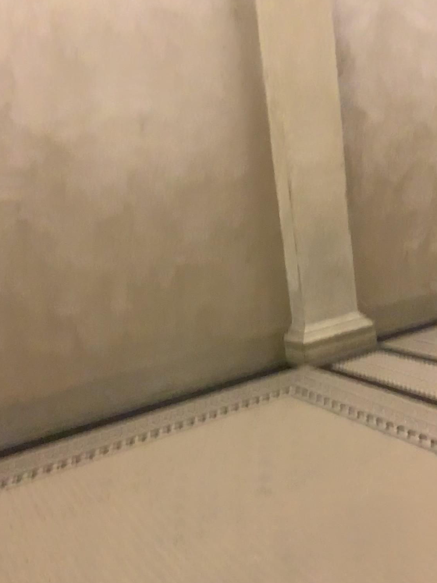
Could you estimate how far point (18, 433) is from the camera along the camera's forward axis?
397 centimetres

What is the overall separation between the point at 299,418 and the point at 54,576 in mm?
1660

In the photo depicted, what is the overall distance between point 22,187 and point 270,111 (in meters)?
1.86

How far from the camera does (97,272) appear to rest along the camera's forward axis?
4177 millimetres

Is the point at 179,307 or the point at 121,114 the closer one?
the point at 121,114

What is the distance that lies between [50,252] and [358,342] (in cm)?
244

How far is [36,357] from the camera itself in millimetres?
4046

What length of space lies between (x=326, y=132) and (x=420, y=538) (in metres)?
3.24

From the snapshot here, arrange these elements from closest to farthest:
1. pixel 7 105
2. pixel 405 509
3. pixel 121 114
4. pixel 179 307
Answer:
pixel 405 509 → pixel 7 105 → pixel 121 114 → pixel 179 307

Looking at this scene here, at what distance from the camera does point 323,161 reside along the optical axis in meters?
4.70

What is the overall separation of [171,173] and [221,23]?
1.12 m

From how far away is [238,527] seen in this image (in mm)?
2485

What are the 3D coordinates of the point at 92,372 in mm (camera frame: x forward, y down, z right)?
(4241, 548, -858)

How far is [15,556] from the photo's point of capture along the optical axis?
2516mm

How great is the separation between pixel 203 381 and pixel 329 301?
118 centimetres

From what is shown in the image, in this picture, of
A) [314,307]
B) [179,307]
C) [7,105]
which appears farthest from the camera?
[314,307]

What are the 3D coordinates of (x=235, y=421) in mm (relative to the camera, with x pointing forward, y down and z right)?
(3637, 766, 100)

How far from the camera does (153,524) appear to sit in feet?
8.54

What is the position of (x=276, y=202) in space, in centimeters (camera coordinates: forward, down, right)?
(472, -68, 44)

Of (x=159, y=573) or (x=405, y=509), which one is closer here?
(x=159, y=573)

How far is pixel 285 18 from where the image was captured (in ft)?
14.6

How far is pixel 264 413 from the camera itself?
371cm

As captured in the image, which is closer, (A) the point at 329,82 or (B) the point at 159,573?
(B) the point at 159,573
